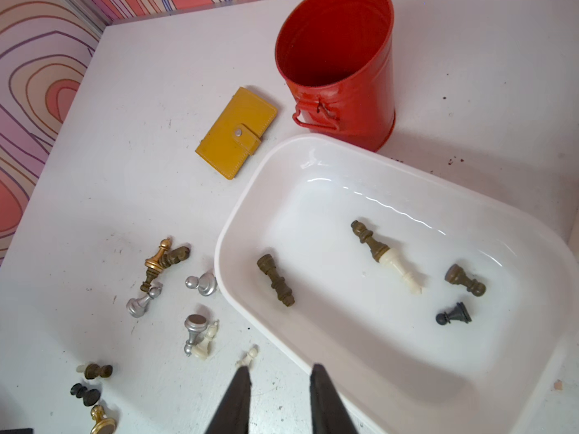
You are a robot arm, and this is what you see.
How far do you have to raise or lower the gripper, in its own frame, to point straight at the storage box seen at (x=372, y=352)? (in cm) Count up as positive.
-12.4

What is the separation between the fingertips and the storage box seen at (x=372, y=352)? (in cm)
18.7

